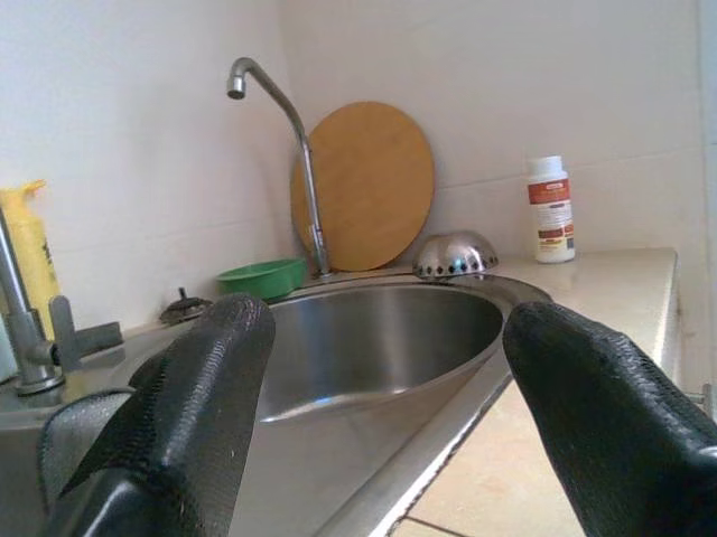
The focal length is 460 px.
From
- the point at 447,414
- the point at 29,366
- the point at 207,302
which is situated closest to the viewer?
the point at 447,414

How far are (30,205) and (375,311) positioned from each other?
1.445 ft

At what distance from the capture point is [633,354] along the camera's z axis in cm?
7.1

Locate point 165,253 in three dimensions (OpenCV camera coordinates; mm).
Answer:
(-282, -20, 657)

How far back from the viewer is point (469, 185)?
2.345 ft

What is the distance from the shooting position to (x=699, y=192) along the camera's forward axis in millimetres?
548

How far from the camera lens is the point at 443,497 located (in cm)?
19.0

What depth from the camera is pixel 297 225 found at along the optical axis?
85.2cm

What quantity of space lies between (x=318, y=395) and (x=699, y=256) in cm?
52.1

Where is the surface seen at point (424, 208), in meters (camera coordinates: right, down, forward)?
(0.101, -0.095, 0.736)

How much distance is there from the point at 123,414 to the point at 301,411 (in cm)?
59.0

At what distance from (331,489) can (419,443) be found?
51 mm

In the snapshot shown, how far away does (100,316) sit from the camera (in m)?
0.58

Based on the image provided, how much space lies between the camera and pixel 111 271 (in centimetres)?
59.2

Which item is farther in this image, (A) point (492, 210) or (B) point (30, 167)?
(A) point (492, 210)

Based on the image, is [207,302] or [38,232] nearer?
[38,232]

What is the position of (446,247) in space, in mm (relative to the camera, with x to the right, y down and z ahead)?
(122, -28, 652)

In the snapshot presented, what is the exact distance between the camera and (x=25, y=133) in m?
0.52

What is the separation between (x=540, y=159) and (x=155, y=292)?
0.55 metres

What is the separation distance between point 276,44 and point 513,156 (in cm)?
49.8

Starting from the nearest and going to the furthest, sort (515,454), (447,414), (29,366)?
(515,454) → (447,414) → (29,366)

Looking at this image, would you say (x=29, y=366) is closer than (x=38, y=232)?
Yes

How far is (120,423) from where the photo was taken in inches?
2.43
